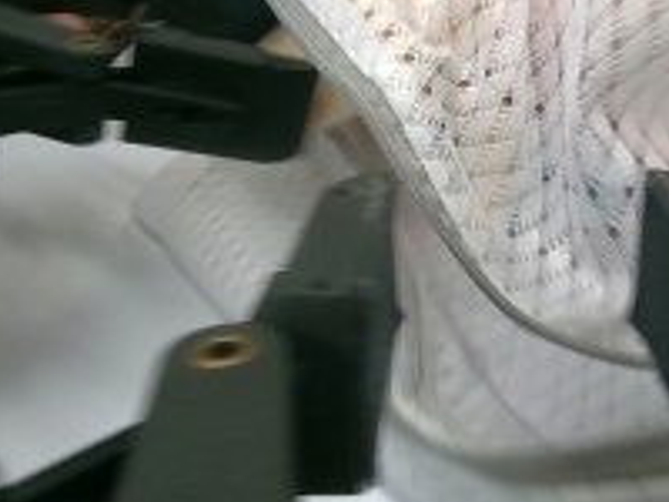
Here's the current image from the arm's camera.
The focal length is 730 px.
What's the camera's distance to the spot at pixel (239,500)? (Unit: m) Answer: 0.057 m
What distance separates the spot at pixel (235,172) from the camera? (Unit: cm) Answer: 20.9 cm
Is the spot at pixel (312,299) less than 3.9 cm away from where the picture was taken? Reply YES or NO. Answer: NO
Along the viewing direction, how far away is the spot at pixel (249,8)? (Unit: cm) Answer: 19.3 cm
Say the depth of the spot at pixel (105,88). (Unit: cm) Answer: 15.0 cm
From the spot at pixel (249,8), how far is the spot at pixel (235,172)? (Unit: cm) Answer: 4.4 cm
